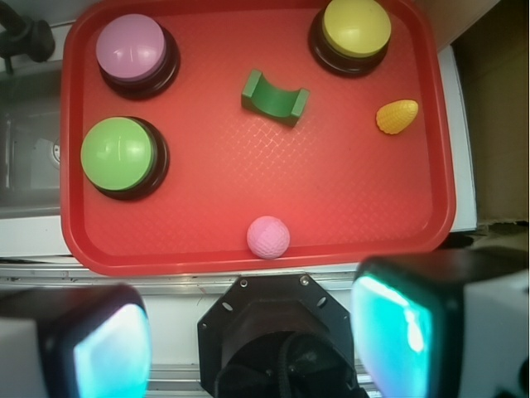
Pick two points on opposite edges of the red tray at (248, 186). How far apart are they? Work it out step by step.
Real span ≈ 41.8 cm
Edge pixels: (61, 138), (448, 138)
Apparent span = 448 - 61 = 387 px
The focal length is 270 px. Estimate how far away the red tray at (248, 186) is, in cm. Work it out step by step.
Distance from the camera = focal length * real span / apparent span = 270 * 41.8 / 387 = 29.2 cm
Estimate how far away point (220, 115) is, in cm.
29.7
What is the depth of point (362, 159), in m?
0.296
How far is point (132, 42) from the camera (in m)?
0.265
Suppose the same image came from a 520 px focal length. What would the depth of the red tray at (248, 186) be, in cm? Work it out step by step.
Distance from the camera = focal length * real span / apparent span = 520 * 41.8 / 387 = 56.2 cm
